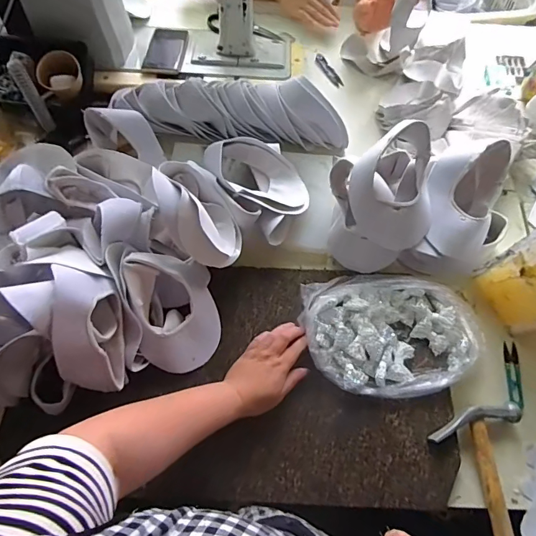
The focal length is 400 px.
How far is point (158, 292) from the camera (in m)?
0.53
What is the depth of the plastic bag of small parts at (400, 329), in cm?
61.3
